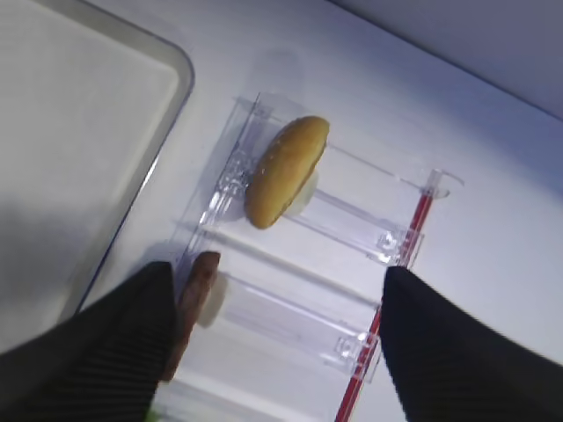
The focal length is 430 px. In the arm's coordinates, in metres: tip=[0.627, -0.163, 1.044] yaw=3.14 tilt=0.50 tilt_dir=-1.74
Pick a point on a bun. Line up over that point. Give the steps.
Bun: at (290, 158)
Going straight down, the gripper lands at: (255, 258)
Offset right in the picture ≈ 0.020 m
Offset up in the picture ≈ 0.068 m
Picture right, in the arm's axes = (cos(yaw), sin(yaw)) = (cos(3.14), sin(3.14)) = (-1.000, 0.002)
Picture up, in the arm's axes = (-sin(yaw), cos(yaw)) = (-0.002, -1.000)
Move = offset right × picture right + offset up × picture up = 0.020 × (-1.000, 0.002) + 0.068 × (-0.002, -1.000) = (-0.020, -0.068) m
Goal = tip + move = (0.627, -0.163) + (-0.020, -0.068) = (0.607, -0.231) m
Length of the move = √((-0.020)² + (-0.068)²) = 0.071 m
Lined up before moving (within 0.02 m)? 0.071 ≥ 0.02, so no
